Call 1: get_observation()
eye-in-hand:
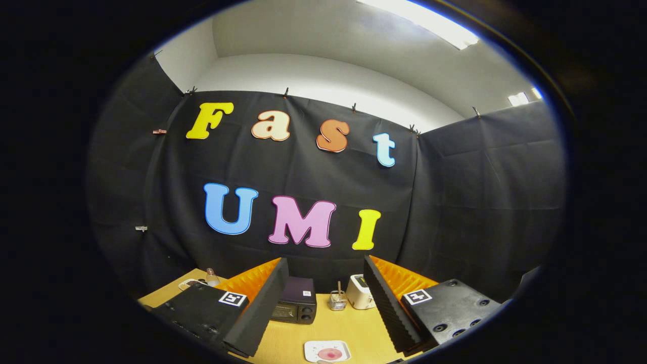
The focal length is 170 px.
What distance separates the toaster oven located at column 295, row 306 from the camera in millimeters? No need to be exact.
The toaster oven located at column 295, row 306 sits about 433 millimetres away.
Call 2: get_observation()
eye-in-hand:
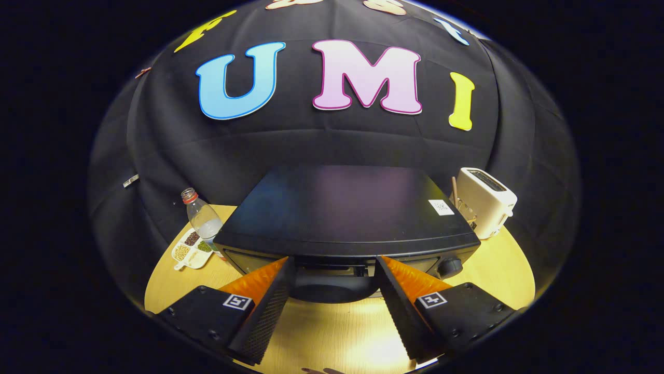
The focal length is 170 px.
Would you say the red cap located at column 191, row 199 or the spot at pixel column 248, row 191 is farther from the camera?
My answer is the spot at pixel column 248, row 191.
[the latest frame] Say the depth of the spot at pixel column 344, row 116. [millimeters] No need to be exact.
Looks like 476 millimetres.
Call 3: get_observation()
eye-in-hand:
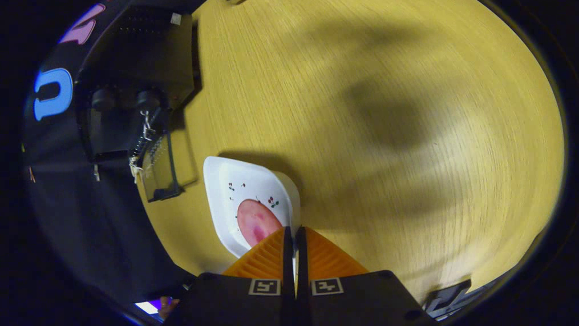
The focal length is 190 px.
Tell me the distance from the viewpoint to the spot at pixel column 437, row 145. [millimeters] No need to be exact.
Roughly 119 millimetres.
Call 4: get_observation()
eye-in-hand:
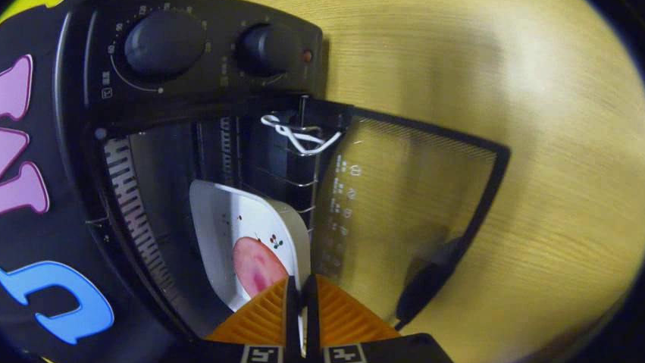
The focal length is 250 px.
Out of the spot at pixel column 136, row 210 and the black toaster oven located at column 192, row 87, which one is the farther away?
I'd go with the spot at pixel column 136, row 210.
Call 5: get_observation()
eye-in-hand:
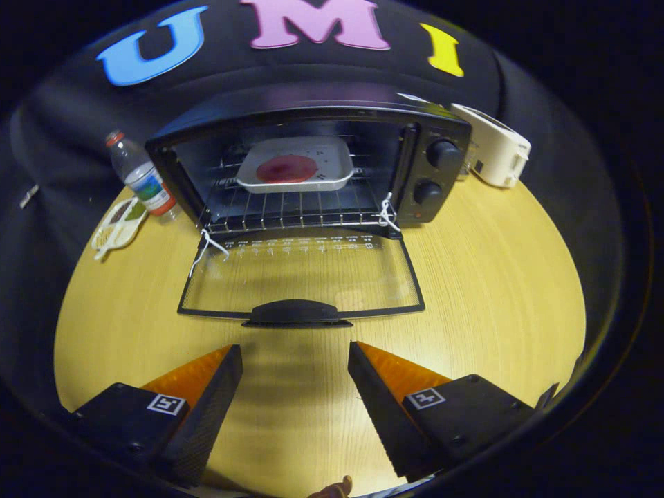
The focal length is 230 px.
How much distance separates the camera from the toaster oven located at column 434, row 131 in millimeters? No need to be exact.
Depth: 179 millimetres.
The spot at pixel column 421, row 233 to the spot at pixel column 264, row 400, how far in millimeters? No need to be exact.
Somewhere around 328 millimetres.
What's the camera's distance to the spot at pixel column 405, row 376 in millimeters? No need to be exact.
Approximately 95 millimetres.
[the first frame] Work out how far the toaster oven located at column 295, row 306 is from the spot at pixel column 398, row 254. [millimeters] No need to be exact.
Straight line: 857 millimetres.
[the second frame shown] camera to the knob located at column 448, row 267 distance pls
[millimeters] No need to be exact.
That's 157 millimetres.
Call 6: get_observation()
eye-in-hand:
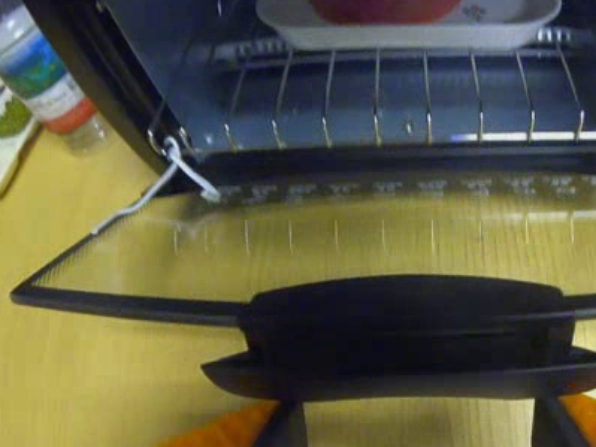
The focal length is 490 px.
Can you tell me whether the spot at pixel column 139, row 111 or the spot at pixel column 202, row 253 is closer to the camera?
The spot at pixel column 139, row 111, by the look of it.
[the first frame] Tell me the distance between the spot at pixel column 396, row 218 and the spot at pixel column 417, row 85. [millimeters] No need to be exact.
Approximately 2414 millimetres.
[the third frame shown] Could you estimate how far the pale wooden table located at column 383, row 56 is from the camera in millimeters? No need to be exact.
It's roughly 117 millimetres from the lens.
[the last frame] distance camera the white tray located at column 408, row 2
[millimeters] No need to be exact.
The white tray located at column 408, row 2 sits about 247 millimetres away.
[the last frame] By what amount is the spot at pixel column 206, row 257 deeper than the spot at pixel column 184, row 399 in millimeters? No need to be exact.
Estimated 38 millimetres.
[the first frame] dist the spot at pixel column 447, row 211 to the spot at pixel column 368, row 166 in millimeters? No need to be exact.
approx 656 millimetres
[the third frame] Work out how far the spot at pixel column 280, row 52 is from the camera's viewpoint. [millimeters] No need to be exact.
161 millimetres or so.
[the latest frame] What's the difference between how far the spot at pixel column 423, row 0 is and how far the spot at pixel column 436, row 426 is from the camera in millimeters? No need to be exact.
I'd say 51 millimetres.
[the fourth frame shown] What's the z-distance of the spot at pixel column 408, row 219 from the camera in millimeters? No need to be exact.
Looks like 206 millimetres.
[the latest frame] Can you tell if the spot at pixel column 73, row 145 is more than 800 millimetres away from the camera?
No.
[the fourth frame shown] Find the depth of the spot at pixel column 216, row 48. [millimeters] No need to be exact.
The depth is 100 millimetres.
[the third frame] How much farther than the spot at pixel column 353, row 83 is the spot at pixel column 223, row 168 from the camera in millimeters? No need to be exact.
It's 89 millimetres deeper.
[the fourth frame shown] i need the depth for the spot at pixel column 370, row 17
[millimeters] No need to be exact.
Approximately 160 millimetres.
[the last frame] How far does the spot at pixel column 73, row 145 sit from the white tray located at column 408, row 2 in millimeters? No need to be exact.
About 254 millimetres.
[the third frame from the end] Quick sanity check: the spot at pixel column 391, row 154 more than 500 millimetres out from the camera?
No.
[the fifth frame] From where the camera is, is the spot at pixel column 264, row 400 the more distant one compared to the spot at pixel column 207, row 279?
No.
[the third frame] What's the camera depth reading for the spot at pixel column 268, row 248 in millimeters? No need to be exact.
The depth is 112 millimetres.
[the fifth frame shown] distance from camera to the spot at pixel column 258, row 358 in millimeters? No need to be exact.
Maybe 208 millimetres.
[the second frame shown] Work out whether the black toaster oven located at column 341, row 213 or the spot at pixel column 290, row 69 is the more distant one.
That would be the spot at pixel column 290, row 69.
